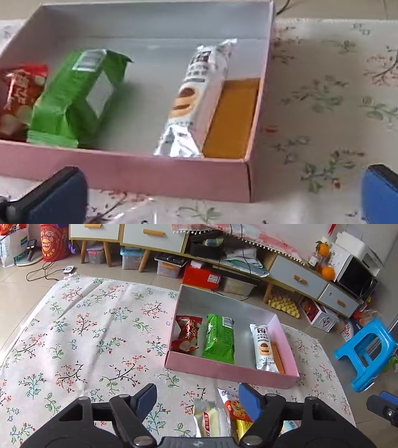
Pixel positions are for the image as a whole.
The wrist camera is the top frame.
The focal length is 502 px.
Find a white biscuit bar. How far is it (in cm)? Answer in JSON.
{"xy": [197, 98], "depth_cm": 38.0}
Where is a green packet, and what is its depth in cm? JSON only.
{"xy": [81, 95], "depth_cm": 38.1}
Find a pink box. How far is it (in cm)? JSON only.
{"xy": [104, 168], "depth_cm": 33.9}
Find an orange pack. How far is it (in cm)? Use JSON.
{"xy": [235, 116], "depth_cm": 38.9}
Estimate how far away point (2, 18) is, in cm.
127.2
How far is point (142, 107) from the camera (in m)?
0.426
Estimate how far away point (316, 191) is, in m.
0.335
